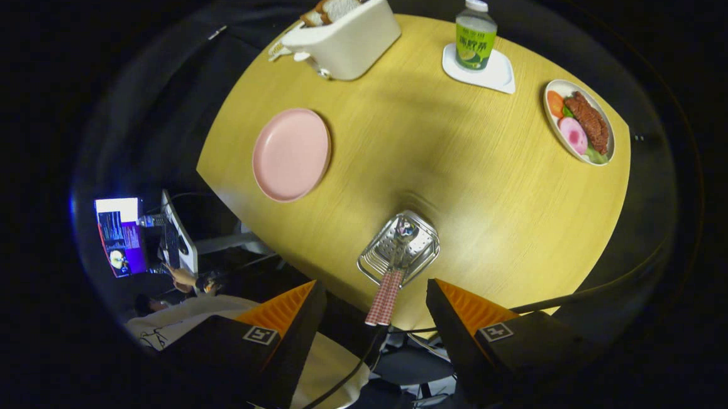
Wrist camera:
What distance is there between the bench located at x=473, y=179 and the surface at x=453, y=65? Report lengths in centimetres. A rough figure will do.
25 cm
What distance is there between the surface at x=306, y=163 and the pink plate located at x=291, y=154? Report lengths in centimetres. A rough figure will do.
5 cm
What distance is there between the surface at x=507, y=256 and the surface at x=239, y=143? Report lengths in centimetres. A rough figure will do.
67 cm
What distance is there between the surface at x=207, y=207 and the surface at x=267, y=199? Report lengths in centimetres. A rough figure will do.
115 cm
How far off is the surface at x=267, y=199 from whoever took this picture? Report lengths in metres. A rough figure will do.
0.43 m
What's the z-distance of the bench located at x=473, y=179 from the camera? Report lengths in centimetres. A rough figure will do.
28 cm
